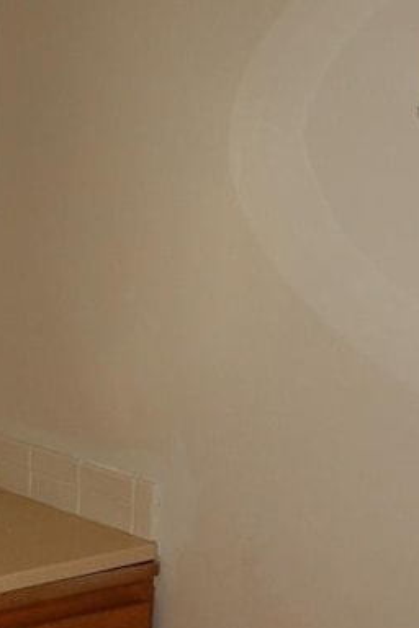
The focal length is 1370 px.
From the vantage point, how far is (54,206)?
251cm

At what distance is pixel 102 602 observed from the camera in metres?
2.24

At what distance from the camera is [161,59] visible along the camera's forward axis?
2.29 metres

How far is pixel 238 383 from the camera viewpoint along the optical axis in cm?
218

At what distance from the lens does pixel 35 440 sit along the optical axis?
8.40ft

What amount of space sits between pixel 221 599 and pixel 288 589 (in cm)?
16

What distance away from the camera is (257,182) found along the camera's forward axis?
83.9 inches

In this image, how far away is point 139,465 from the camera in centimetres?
235

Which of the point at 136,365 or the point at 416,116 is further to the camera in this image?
the point at 136,365

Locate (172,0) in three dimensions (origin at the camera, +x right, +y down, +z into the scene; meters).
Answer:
(-0.06, -0.51, 2.26)

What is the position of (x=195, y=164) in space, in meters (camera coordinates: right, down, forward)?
(-0.02, -0.24, 2.23)

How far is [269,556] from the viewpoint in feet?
7.01

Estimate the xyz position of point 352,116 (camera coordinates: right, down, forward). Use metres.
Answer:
(0.20, -0.28, 2.00)

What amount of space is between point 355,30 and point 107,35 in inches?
21.7

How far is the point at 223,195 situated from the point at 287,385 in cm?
32

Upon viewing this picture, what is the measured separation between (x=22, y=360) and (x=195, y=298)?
1.63ft

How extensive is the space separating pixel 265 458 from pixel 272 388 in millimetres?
113

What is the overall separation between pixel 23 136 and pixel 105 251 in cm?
32

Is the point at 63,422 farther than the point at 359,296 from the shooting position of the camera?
Yes

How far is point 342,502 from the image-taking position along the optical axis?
6.64ft
